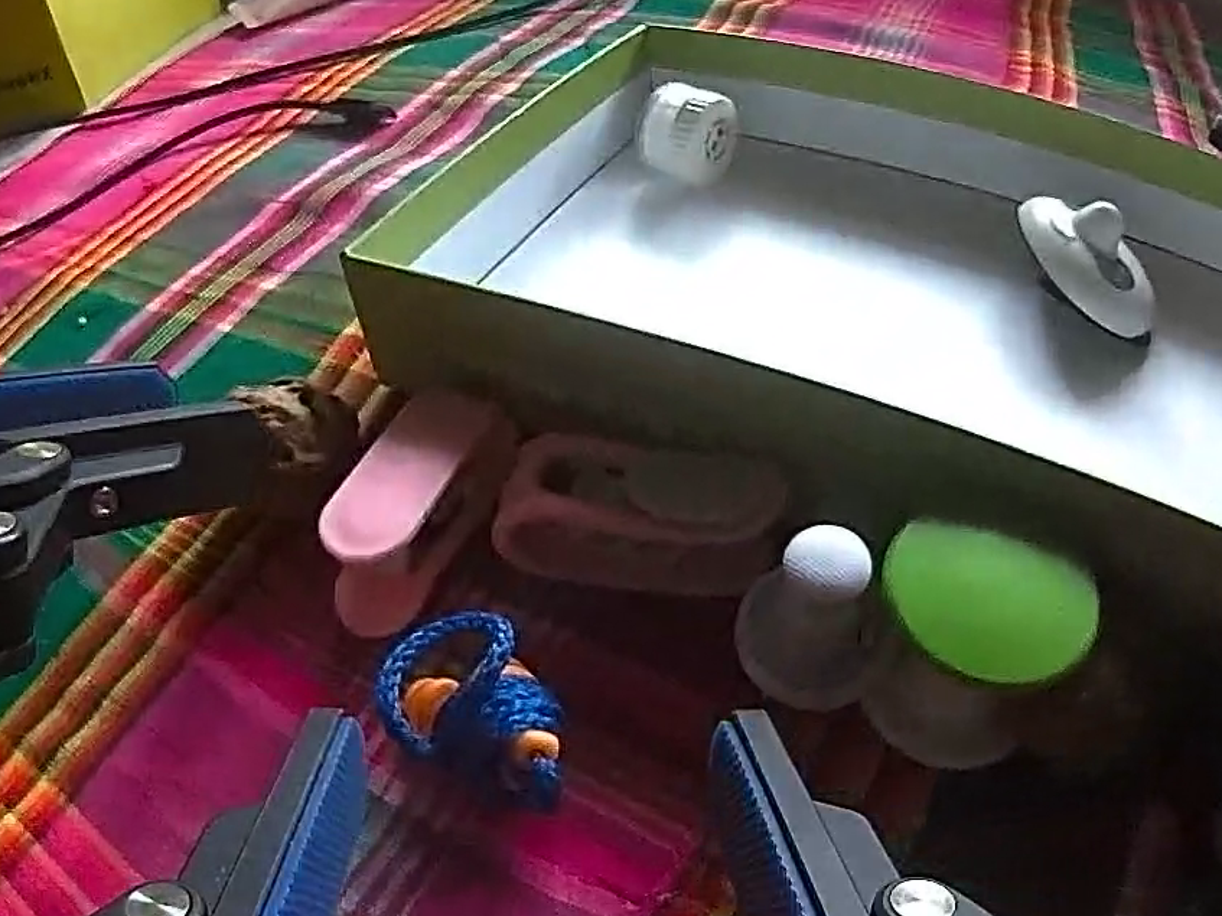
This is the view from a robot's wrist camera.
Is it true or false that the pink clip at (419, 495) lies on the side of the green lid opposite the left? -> false
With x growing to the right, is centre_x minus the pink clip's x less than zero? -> no
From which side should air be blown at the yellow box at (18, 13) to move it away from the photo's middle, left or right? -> right
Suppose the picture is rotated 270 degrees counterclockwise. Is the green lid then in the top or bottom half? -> bottom
